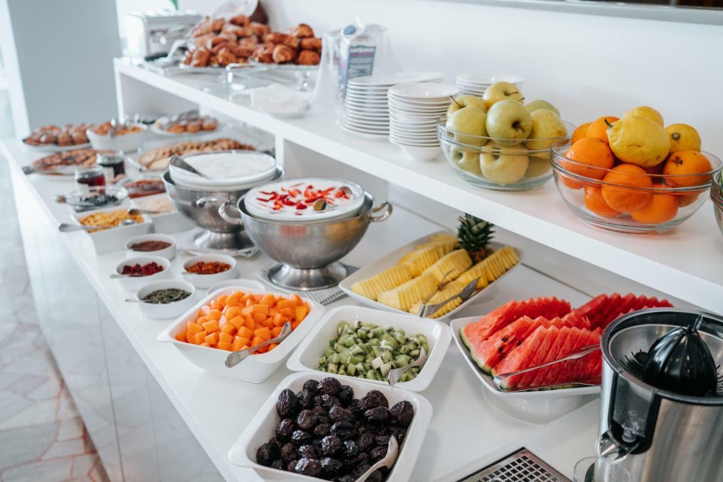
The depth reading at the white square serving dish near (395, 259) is 7ft.
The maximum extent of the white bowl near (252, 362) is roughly 1ft.
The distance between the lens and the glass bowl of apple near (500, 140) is 6ft.
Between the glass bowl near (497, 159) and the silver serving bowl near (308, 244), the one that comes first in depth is the glass bowl.
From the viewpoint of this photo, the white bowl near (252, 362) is 6ft away.
